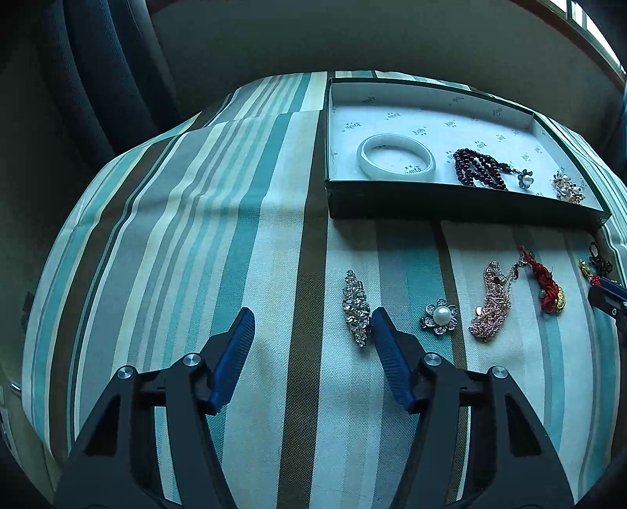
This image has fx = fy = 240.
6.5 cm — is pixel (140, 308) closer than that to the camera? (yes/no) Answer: no
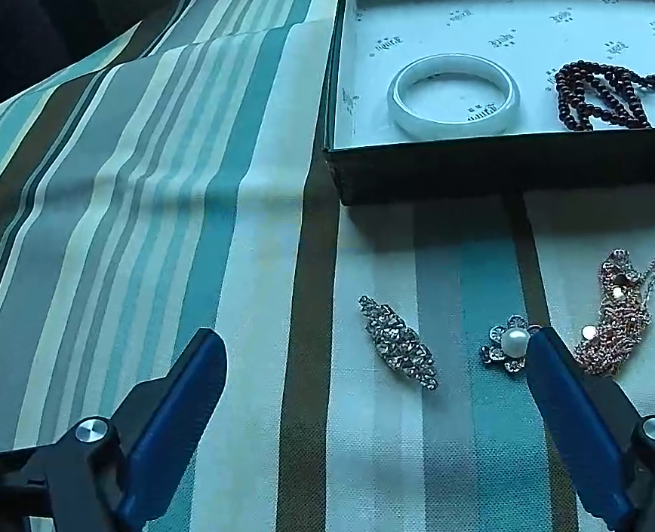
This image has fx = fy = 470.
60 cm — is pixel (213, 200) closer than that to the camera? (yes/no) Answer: yes
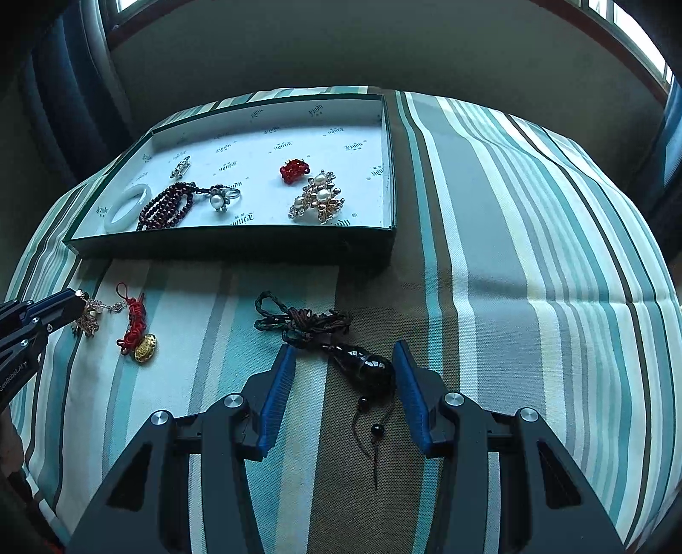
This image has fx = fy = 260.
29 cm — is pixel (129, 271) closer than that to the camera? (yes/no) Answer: yes
